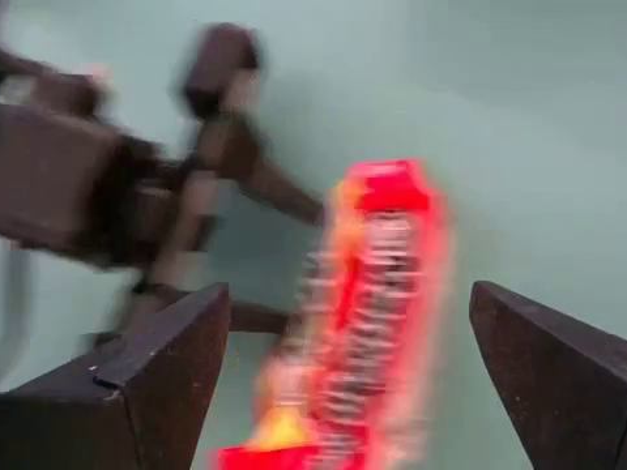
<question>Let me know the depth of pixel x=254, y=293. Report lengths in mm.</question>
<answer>It's 233 millimetres away.</answer>
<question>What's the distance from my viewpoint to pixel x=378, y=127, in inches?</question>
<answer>I'd estimate 8.6 inches.</answer>
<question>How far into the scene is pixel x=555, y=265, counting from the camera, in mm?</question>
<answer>That's 167 millimetres.</answer>
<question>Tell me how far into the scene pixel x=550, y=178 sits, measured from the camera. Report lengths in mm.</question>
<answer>175 millimetres from the camera.</answer>
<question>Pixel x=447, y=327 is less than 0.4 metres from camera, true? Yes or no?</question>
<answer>Yes</answer>
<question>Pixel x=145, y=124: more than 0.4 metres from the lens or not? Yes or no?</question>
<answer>No</answer>
